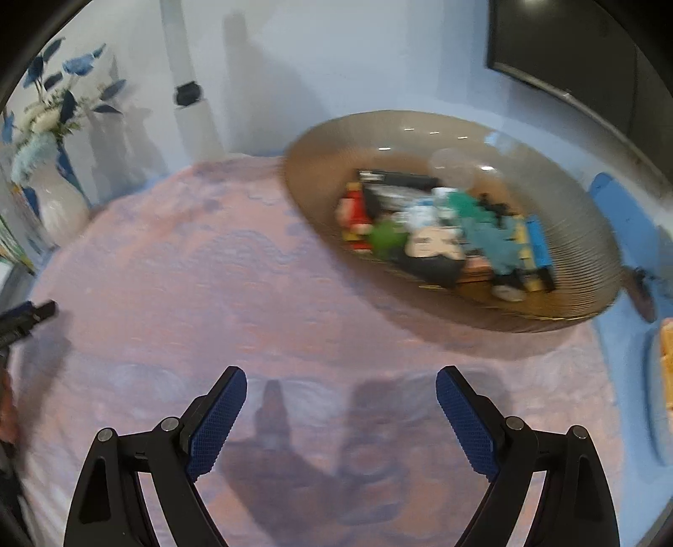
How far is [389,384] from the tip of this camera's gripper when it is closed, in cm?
2.8

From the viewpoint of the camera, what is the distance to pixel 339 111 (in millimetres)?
303

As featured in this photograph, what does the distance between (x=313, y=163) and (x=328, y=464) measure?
20.2 cm

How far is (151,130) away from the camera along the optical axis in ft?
0.942

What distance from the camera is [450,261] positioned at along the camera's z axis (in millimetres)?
134

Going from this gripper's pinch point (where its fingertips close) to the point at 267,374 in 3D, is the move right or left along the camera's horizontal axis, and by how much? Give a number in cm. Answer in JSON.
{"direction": "left", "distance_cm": 4.1}

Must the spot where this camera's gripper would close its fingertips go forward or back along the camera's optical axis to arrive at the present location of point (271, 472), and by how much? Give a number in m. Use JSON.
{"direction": "back", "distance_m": 0.024}

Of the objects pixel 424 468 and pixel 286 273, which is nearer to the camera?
pixel 424 468

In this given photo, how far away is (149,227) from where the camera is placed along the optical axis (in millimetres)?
230

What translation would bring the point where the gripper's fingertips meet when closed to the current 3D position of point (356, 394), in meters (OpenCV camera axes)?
(0.008, 0.015, 0.000)

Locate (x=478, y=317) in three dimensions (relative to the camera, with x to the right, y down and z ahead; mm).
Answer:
(57, 8, 95)

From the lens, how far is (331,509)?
0.093 meters

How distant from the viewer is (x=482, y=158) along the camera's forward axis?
8.73 inches

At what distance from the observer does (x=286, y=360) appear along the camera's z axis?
0.469 ft

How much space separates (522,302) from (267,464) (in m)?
0.183

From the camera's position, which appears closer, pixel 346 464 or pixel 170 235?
pixel 346 464

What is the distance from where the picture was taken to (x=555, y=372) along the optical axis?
4.74 inches

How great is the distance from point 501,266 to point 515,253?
1.7cm

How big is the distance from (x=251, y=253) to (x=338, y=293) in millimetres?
82

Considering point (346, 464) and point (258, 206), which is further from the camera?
point (258, 206)

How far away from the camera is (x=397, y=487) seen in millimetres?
98

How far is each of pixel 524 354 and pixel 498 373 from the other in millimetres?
25

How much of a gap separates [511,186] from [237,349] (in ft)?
0.960

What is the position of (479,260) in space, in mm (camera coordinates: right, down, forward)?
(90, -23, 149)

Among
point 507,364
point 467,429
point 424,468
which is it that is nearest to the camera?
point 467,429

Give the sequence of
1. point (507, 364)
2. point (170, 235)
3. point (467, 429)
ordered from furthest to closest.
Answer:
point (170, 235) → point (507, 364) → point (467, 429)

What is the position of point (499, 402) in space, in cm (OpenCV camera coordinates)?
(9.0, 6.0, 11.7)
